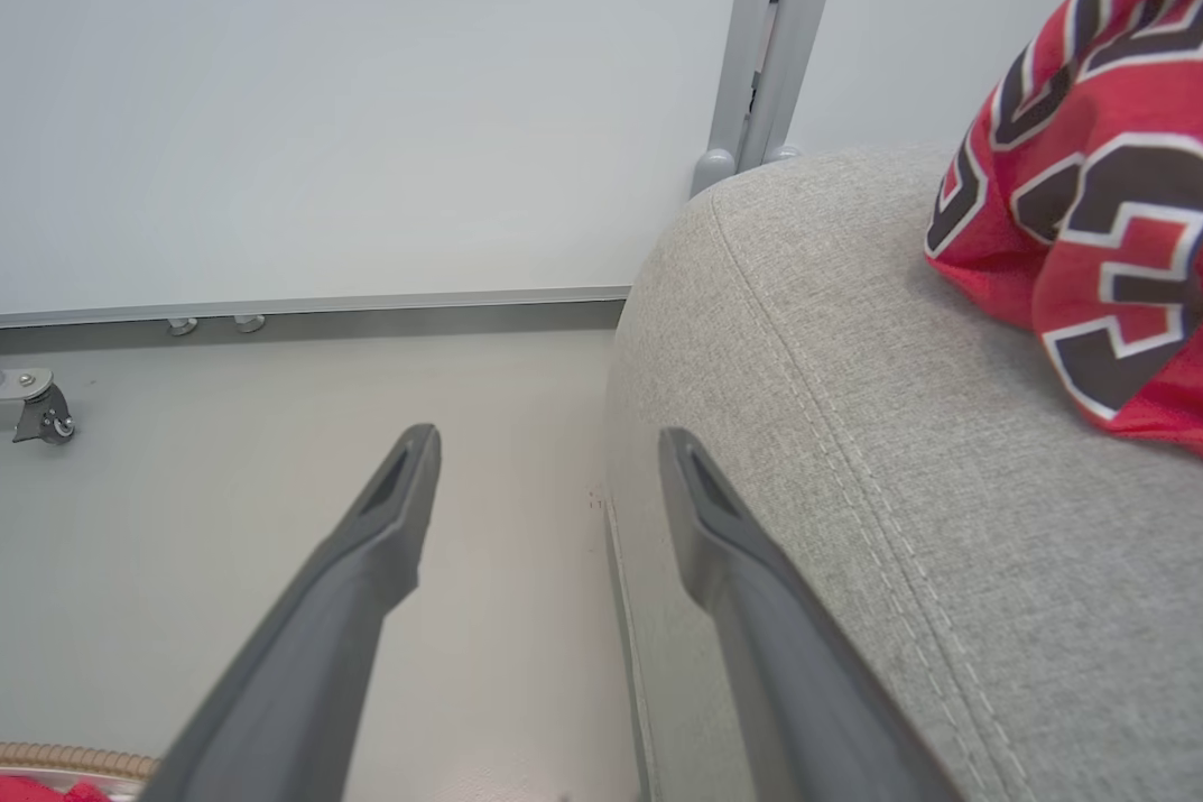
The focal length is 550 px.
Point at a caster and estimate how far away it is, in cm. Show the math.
Location: (48, 422)
Opposite edges: (43, 440), (48, 385)
Size in the image = sqrt((48 - 43)**2 + (440 - 385)**2) = 55 px
Real size ~ 6.4 cm
Depth = focal length * real size / size in the image = 550 * 6.4 / 55 = 64.0 cm
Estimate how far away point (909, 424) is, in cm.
16.8
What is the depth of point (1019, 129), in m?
0.15
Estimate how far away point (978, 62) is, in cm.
49.3
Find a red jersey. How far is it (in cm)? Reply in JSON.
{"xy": [1084, 231], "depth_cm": 12.9}
